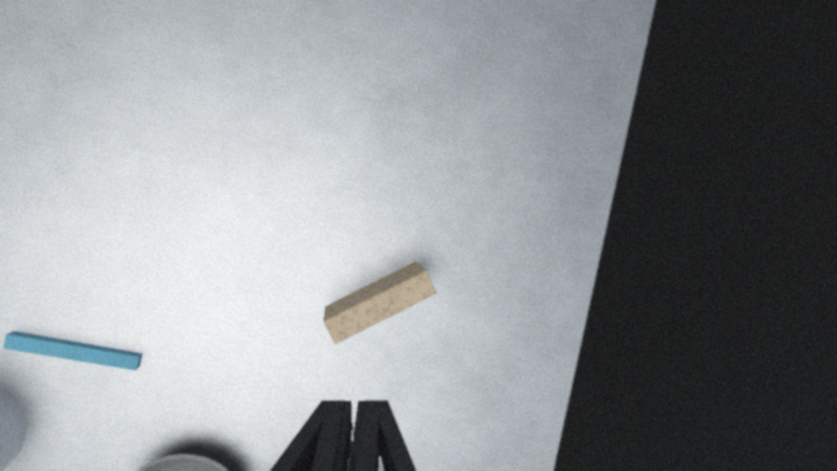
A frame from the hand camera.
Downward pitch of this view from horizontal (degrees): 81 deg
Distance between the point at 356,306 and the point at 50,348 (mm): 233 millimeters
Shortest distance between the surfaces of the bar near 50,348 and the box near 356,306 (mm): 143 millimeters
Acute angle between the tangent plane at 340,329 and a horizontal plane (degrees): 0 deg
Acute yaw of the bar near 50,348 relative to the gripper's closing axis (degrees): 12 deg
